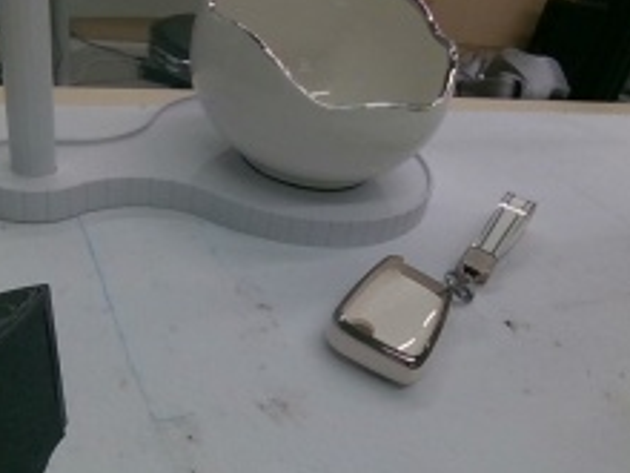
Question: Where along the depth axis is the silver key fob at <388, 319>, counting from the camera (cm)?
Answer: 24.8

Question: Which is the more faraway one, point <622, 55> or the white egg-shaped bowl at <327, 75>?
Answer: point <622, 55>

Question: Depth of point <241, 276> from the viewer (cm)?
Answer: 27.5

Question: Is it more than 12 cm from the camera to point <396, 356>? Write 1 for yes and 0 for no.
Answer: 1

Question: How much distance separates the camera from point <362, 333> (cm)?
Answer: 23.6

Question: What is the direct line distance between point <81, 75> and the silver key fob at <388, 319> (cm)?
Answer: 219.5

